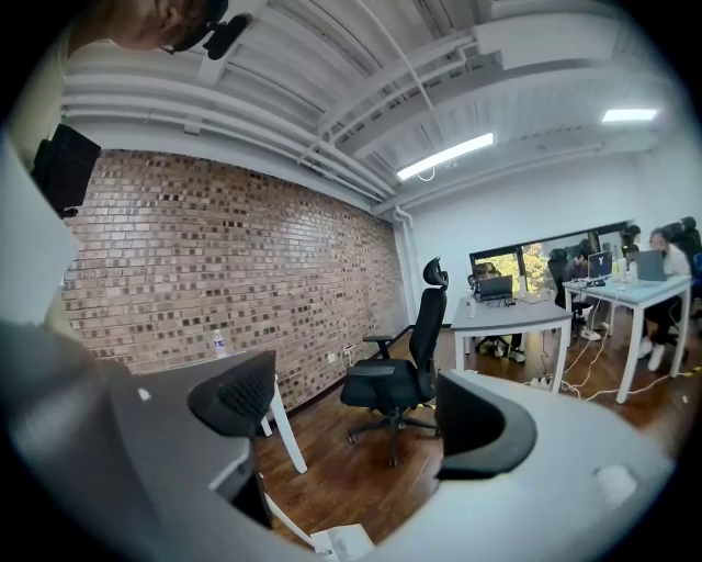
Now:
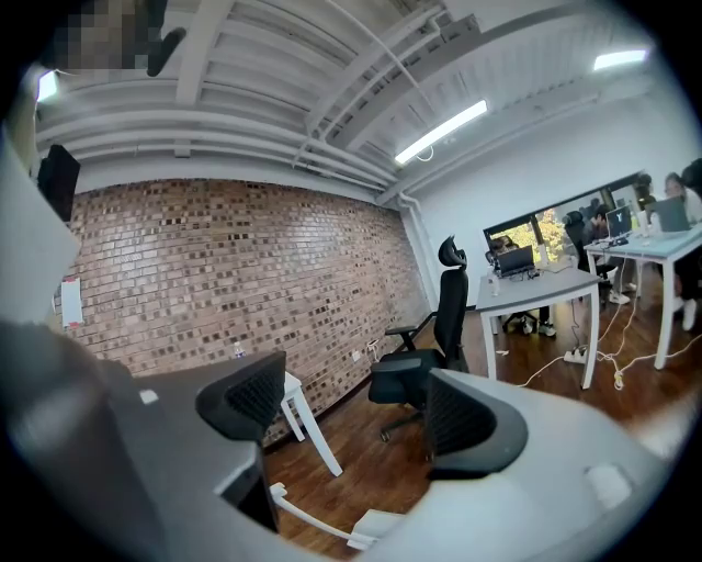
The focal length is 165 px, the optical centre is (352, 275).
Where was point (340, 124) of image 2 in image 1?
[351, 131]
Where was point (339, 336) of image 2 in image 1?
[317, 337]
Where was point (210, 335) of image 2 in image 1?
[190, 318]
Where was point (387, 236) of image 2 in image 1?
[377, 246]
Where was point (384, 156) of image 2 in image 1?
[387, 169]
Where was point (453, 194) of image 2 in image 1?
[446, 216]
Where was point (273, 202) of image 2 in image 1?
[273, 195]
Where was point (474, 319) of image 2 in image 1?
[448, 337]
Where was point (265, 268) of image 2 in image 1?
[255, 260]
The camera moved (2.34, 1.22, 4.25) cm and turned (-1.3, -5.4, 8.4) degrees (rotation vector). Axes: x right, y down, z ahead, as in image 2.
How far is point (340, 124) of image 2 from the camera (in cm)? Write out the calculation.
In image 1: (351, 131)
Lens distortion: too large to triangulate
Depth ≈ 155.9 cm
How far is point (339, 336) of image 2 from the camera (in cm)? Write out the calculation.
In image 1: (317, 337)
Lens distortion: small
With the camera's turn undone = (317, 337) rotated by (1.3, 5.4, -8.4) degrees = (342, 335)
Shift in x = 342 - 339 = 3 px, too small to triangulate
Depth ≈ 161.7 cm
